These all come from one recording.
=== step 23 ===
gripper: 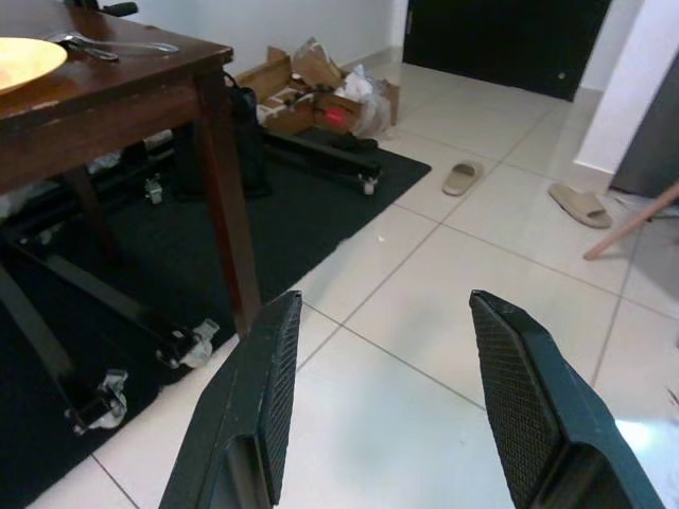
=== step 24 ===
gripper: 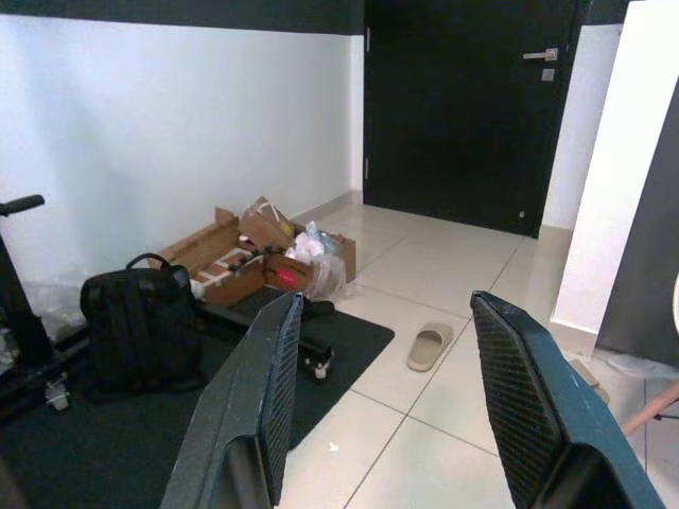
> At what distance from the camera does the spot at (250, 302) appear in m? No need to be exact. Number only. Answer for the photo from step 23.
0.76
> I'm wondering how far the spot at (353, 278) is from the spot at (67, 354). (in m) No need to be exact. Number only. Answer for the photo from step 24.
0.92
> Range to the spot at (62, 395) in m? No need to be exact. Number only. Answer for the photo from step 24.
1.08
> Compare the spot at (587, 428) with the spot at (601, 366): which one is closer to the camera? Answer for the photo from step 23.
spot at (587, 428)
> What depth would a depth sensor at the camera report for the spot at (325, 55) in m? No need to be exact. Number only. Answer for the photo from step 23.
1.72
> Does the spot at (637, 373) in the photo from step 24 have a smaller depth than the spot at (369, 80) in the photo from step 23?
yes
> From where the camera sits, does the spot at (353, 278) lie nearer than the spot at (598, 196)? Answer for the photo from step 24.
no
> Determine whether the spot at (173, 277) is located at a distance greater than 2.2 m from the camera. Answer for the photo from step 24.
no
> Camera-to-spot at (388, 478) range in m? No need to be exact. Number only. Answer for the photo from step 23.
0.75
